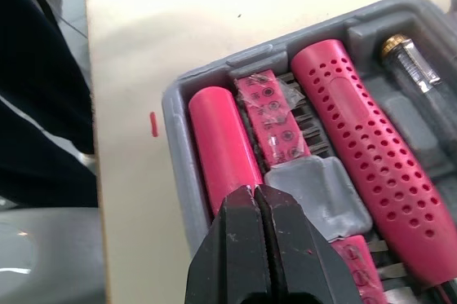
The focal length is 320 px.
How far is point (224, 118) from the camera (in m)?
0.121
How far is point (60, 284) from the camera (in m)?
0.247
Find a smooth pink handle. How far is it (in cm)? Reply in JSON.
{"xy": [224, 148], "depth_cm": 11.5}
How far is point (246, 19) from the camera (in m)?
0.164
